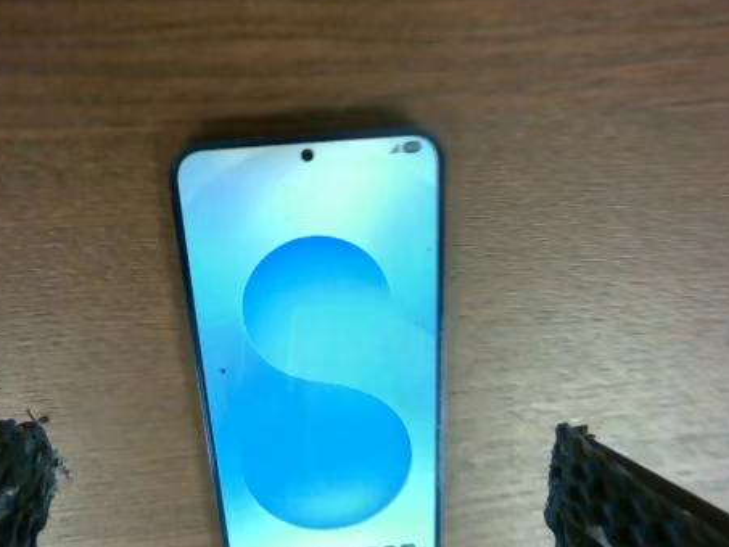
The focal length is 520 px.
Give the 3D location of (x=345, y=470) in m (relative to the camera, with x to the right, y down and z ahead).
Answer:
(-0.007, 0.065, 0.174)

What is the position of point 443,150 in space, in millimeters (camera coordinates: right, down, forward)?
(23, -36, 157)

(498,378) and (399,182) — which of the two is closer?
(399,182)

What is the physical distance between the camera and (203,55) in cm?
13.9

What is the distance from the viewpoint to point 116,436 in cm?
16.6

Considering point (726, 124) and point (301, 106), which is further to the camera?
point (726, 124)

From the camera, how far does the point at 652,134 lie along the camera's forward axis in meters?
0.17

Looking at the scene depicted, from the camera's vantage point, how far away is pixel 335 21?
14.2cm

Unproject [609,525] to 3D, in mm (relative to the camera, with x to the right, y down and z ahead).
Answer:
(38, 39, 85)

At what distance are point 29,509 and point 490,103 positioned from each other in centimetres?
14.8

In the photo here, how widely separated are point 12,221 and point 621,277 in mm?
190

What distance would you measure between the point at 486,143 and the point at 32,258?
13.9cm

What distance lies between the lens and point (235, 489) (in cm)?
17.0

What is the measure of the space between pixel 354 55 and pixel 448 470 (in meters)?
0.14

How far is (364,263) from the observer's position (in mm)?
154

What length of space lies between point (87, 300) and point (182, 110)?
2.54 inches

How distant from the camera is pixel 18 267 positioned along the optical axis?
0.15 m

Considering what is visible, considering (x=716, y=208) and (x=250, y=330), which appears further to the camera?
(x=716, y=208)

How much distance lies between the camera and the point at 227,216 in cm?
14.5

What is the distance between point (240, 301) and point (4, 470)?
0.270 feet

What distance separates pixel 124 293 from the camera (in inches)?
6.04
